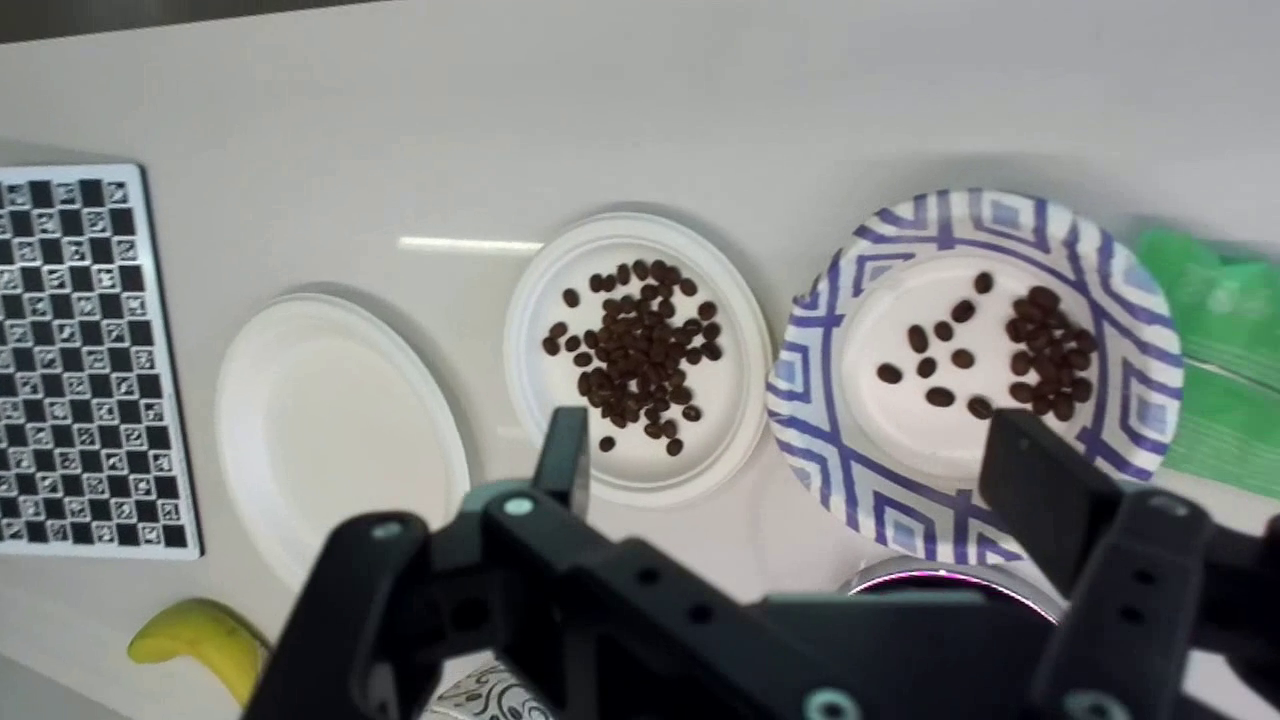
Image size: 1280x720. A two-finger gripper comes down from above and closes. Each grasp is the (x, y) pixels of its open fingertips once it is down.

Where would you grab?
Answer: [[248, 295], [288, 386]]

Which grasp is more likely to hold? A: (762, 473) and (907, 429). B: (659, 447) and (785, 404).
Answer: A

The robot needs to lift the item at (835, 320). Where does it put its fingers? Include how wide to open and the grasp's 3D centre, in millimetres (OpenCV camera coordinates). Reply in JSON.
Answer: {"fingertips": [[779, 314], [866, 343]], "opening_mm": 41, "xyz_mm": [78, -15, 327]}

